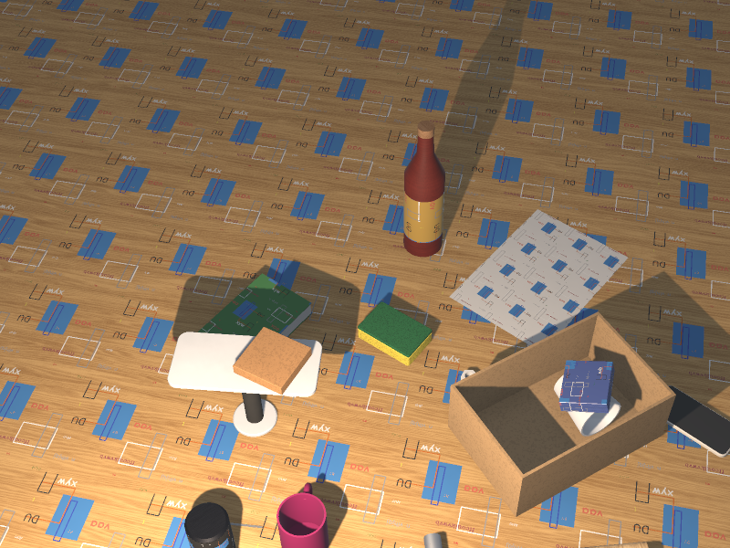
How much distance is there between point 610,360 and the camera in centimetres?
184.6

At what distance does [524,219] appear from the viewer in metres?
2.140

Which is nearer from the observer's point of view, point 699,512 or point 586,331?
point 699,512

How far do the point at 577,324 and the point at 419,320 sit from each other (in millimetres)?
308

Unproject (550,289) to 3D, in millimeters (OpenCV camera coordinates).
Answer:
(351, 28, 2018)

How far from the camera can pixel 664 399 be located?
5.592 ft

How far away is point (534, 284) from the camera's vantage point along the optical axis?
6.650 ft

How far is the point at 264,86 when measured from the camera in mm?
2436

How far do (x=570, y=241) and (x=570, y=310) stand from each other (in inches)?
6.98

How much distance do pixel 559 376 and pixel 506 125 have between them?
2.218ft

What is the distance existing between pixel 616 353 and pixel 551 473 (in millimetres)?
272

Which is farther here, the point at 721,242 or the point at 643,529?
the point at 721,242

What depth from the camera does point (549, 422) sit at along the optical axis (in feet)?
5.967

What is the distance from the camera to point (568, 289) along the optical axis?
2.018m

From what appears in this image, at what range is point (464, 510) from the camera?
1.716 m

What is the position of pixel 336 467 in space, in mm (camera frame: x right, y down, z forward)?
(-48, 321, 1773)

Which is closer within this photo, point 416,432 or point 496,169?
point 416,432
